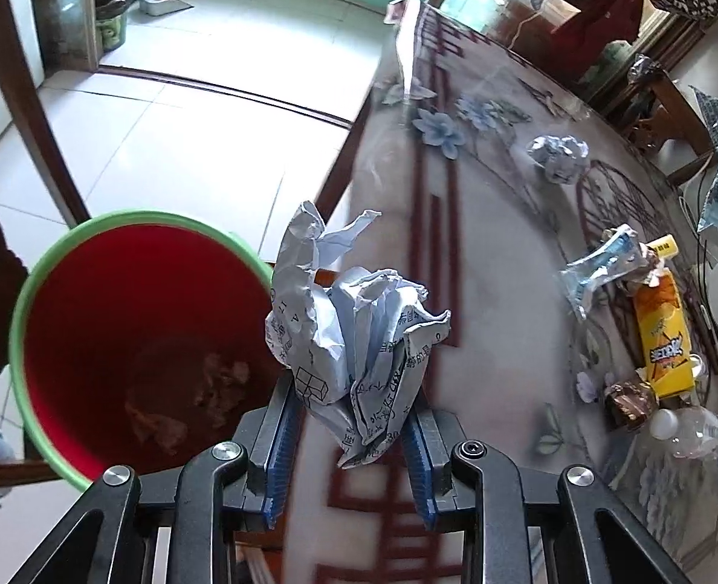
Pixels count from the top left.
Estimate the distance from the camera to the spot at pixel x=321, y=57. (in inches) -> 60.3
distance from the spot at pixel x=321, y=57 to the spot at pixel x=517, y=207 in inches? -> 64.3
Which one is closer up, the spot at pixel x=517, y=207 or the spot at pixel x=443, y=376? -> spot at pixel x=443, y=376
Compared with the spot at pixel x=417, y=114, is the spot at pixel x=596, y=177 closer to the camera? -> no
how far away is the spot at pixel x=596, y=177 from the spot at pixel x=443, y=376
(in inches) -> 17.1
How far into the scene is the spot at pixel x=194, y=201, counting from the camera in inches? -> 40.1
